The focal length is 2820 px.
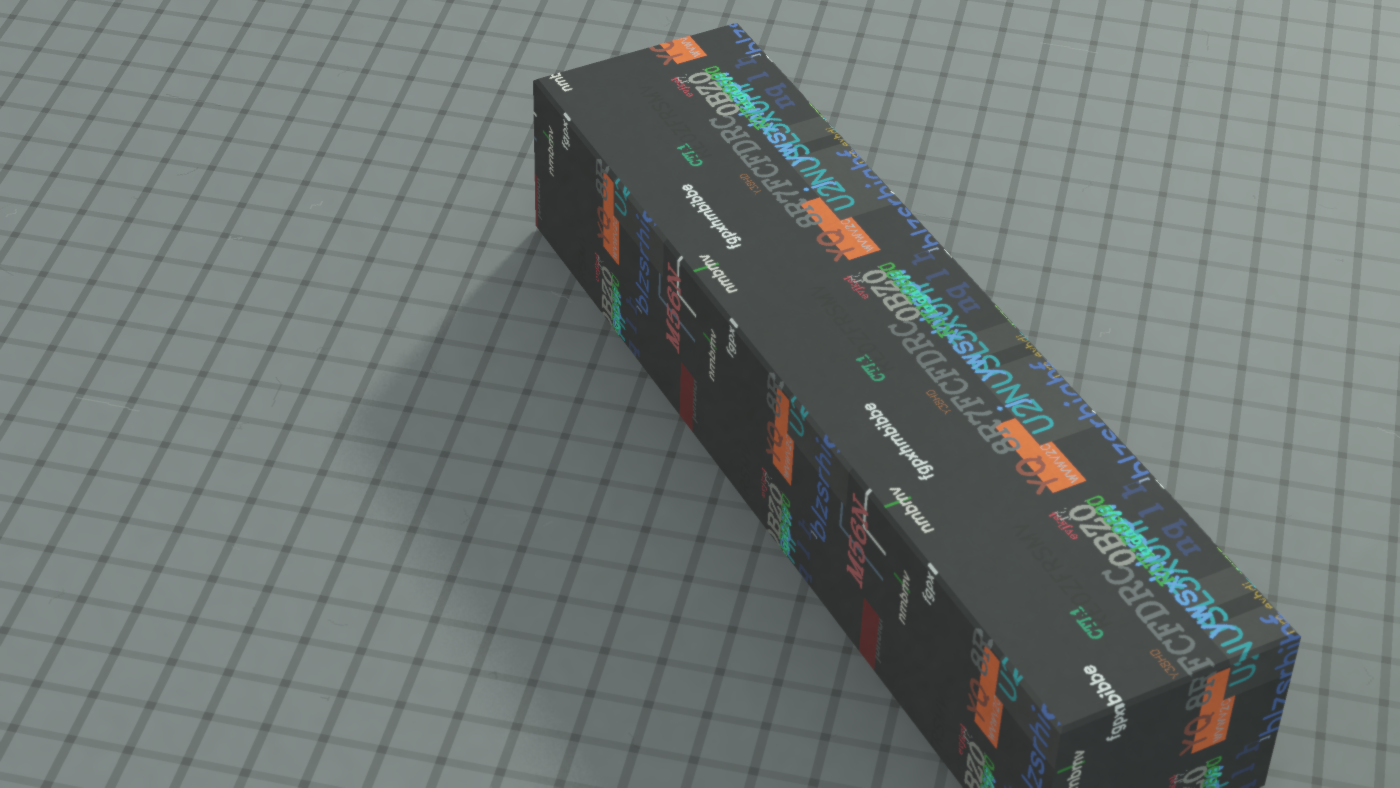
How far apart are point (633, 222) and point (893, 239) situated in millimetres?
52

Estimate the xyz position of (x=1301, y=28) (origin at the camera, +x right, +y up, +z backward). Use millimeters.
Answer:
(145, 88, -682)

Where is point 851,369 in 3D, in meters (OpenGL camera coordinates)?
(0.028, 0.005, -0.525)

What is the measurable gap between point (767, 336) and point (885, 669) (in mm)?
66

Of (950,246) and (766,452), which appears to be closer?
(766,452)

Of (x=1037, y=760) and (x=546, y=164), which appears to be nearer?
(x=1037, y=760)

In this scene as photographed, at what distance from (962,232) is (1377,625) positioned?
13.6cm

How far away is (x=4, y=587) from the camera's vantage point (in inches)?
21.00

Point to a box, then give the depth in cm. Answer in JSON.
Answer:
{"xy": [903, 435], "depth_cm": 51.2}

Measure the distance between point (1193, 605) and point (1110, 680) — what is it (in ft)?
0.078

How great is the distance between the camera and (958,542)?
0.492 m

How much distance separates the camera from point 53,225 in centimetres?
61.4

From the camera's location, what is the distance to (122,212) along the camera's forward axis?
0.618 meters

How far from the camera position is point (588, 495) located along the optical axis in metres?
0.556

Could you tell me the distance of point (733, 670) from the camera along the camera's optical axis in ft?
1.714

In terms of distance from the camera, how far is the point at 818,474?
1.699 ft

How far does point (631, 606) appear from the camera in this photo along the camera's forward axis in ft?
1.752

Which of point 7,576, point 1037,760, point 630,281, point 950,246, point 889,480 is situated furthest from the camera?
point 950,246
